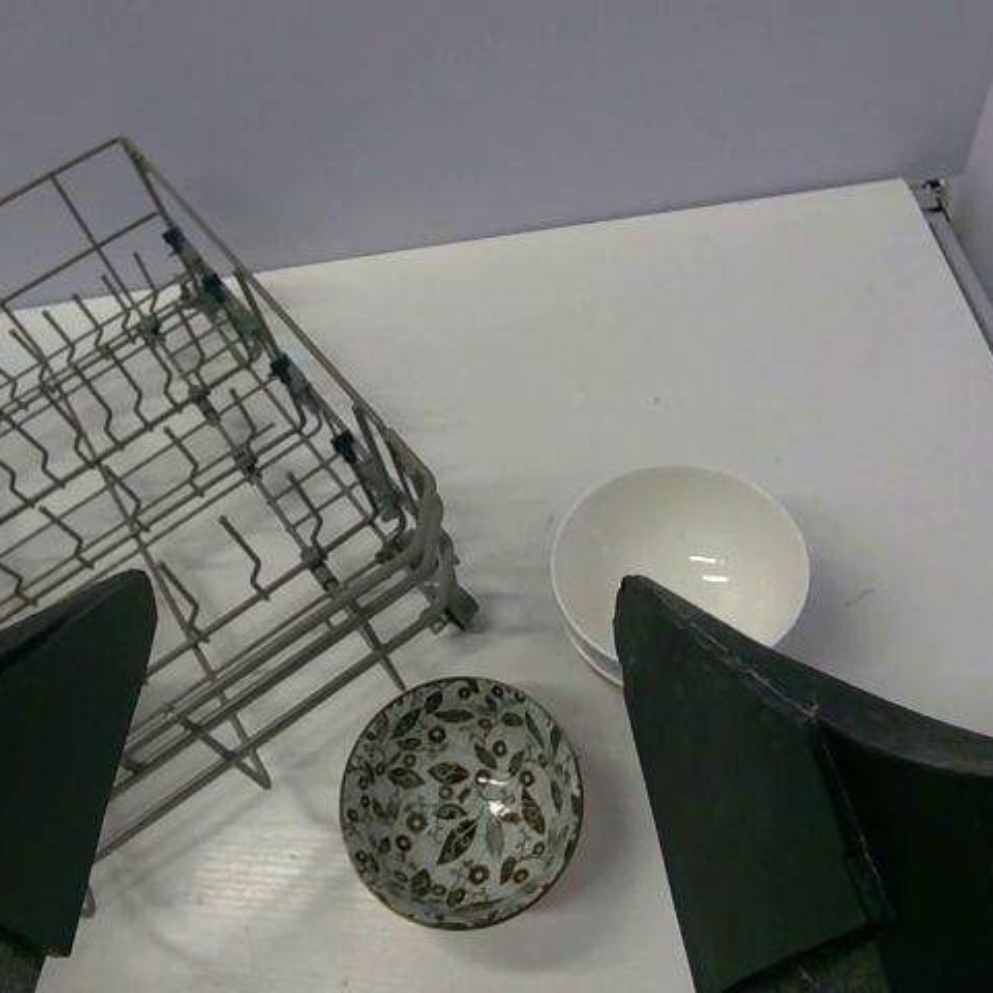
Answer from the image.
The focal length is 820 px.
fingertips to the patterned bowl at column 462, row 791, forward component along the tool axis only? Spell it out.
Seven centimetres.

The white bowl at column 702, row 532: still ahead of the fingertips after they advance 40 centimetres in the direction they face? Write 1 for yes and 0 for no.
0

Check whether the white bowl at column 702, row 532 lies right of the TCP. Write 1 for yes and 0 for no.
1

Give me the side offset to the patterned bowl at column 462, row 791, measured from the fingertips. Spell it out.
Right by three centimetres.

